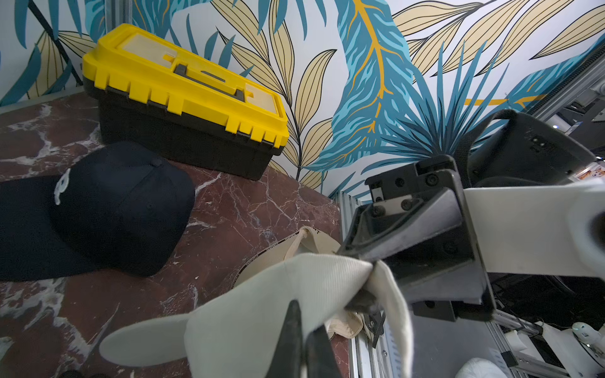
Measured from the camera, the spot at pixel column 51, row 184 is 0.31 metres away.
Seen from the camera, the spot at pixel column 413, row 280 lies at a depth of 0.11 metres.
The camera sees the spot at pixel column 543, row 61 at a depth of 0.50 metres.
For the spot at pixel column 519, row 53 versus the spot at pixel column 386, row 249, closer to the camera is the spot at pixel column 386, row 249.
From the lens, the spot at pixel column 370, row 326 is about 0.43 metres away.
